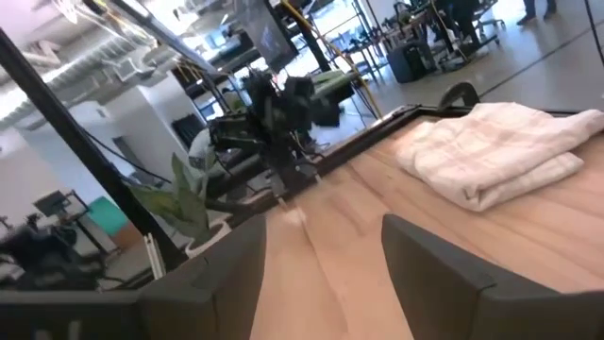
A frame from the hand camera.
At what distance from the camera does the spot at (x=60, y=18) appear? 12.1 ft, roughly.
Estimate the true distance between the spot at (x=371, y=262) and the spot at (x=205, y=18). They're about 15.3 ft apart.
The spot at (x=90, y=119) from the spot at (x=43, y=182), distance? Somewhere around 3.4 ft.
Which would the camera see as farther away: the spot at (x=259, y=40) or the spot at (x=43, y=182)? The more distant is the spot at (x=43, y=182).
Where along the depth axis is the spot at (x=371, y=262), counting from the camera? Depth: 1.3 ft.
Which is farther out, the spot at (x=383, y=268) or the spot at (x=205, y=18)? The spot at (x=205, y=18) is the more distant one.
